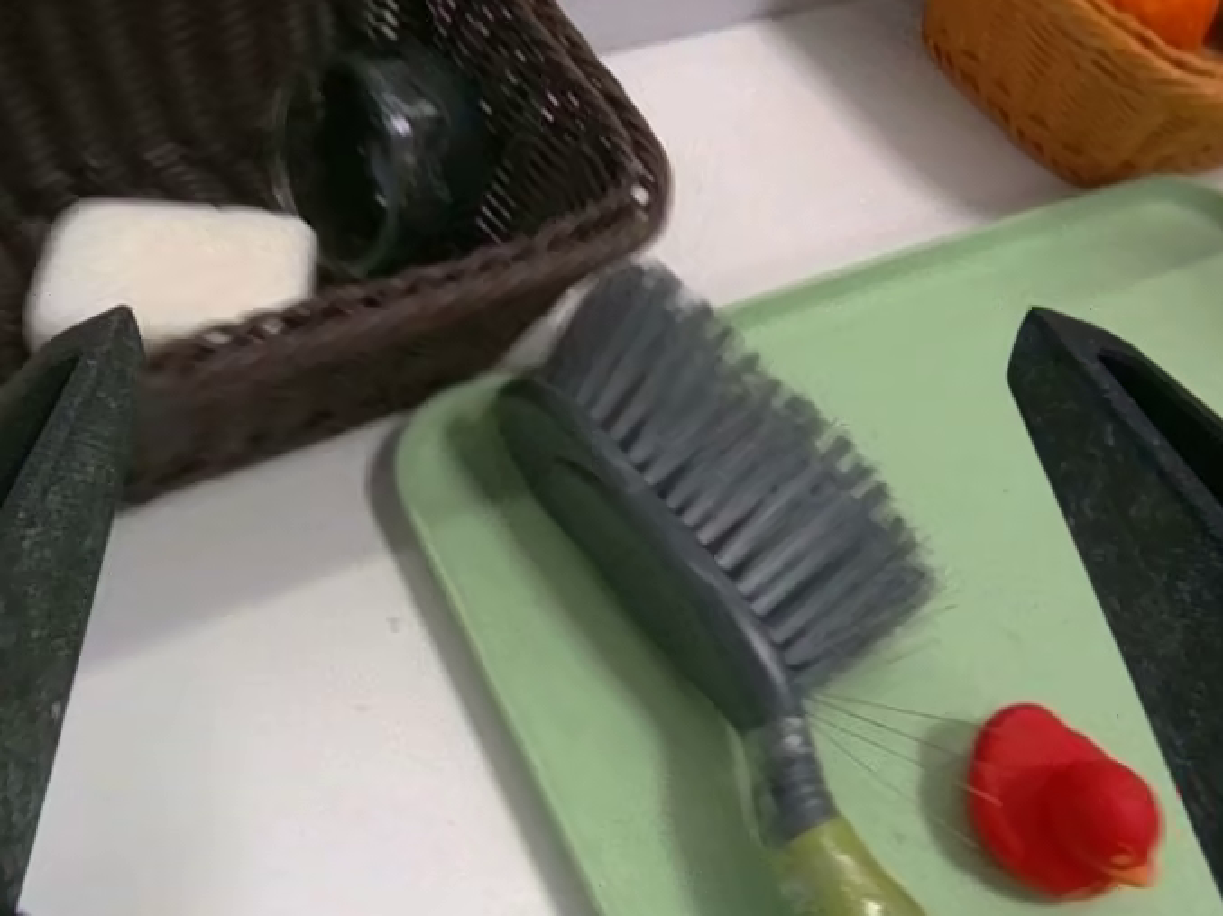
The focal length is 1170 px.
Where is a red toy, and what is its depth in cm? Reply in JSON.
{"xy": [1056, 799], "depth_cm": 29.6}
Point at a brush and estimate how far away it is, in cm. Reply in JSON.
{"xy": [720, 502], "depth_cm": 32.6}
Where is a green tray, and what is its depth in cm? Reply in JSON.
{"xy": [1153, 258], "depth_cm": 46.3}
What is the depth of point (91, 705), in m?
0.326
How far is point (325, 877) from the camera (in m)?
0.301
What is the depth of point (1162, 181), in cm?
48.2
